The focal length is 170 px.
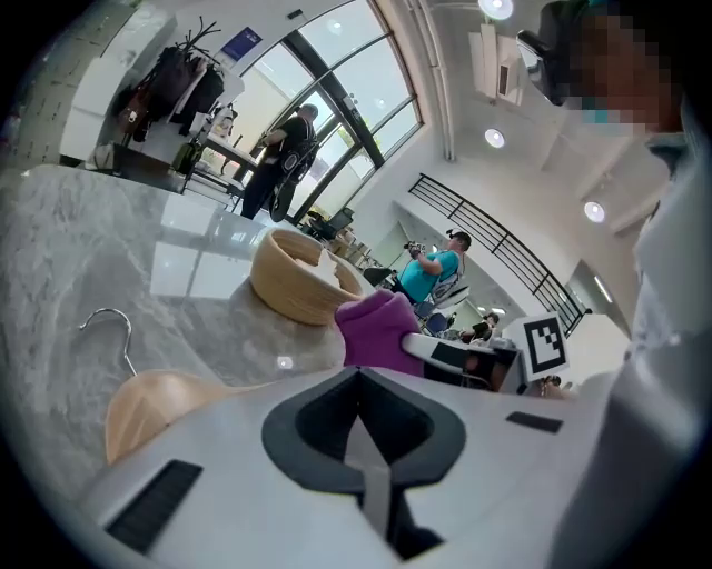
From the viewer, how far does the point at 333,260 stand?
35.2 centimetres

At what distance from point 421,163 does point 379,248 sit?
3.135 m

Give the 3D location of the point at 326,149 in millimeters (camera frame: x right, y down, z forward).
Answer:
(-552, -2673, 2791)

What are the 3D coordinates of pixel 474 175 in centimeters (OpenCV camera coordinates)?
(349.7, -317.8, 376.9)

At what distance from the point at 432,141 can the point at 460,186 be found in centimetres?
150.8

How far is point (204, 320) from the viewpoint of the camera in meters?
0.151

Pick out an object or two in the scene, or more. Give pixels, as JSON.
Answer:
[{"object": "curved wooden clothes hanger", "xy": [156, 406]}, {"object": "coat rack", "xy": [179, 72]}]

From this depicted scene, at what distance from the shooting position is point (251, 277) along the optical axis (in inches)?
9.59

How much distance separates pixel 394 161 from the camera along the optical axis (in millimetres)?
3602

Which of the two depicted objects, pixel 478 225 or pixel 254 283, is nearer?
pixel 254 283

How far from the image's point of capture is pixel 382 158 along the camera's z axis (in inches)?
141.30

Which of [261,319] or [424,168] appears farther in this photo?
[424,168]

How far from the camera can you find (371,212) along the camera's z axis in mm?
4471

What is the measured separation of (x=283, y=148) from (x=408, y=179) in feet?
14.333

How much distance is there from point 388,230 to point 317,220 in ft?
9.918

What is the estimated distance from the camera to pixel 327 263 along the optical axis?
0.328 metres

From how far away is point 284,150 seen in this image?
3.670 ft

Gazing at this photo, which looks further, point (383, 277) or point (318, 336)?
point (383, 277)
